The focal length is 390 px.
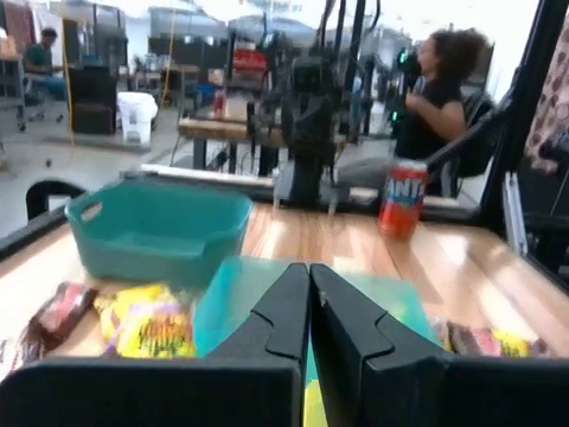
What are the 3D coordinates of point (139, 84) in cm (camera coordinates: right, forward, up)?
(-195.2, 511.2, 172.7)

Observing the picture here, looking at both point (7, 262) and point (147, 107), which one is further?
point (147, 107)

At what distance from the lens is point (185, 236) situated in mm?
551

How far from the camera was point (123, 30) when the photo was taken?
4.886 meters

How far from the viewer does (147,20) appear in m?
4.870

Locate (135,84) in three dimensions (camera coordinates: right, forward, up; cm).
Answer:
(-200.2, 511.5, 172.9)

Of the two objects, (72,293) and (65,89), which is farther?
(65,89)

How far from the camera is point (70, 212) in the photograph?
1.374 ft

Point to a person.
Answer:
(440, 83)

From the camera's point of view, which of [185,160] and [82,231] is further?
[185,160]

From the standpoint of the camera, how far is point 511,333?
0.424 m

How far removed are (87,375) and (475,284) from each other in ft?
1.875

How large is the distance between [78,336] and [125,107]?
5439 mm

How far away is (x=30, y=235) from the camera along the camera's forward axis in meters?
0.505

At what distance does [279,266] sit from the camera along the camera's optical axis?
16.26 inches

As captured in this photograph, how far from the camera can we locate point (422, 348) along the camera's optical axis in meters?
0.062

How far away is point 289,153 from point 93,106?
529.4cm

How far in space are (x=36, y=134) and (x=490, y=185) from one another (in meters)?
5.859
